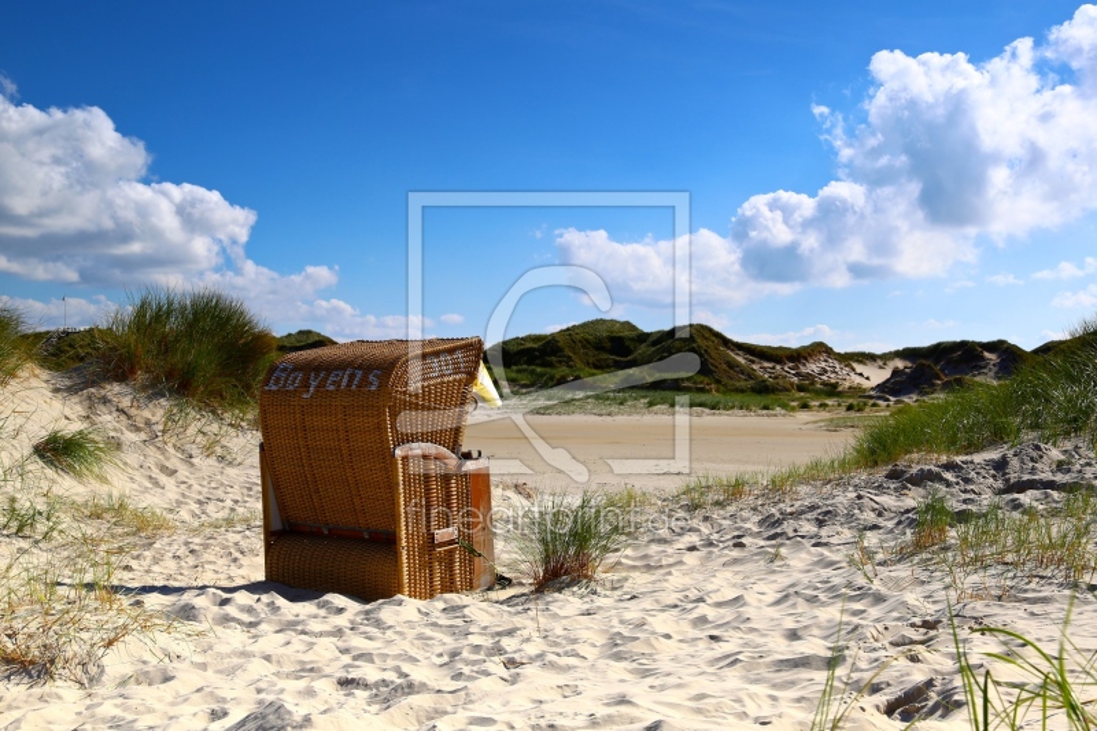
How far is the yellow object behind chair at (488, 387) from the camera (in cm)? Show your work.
Opposite edges: (480, 363), (499, 407)
Real size ≈ 33.0 cm
Size in pixels = sqrt((499 - 480)^2 + (407 - 363)^2) = 48 px
Focal length ≈ 860 px
Distance = focal length * real size / size in pixels = 860 * 33.0 / 48 = 591.2 cm
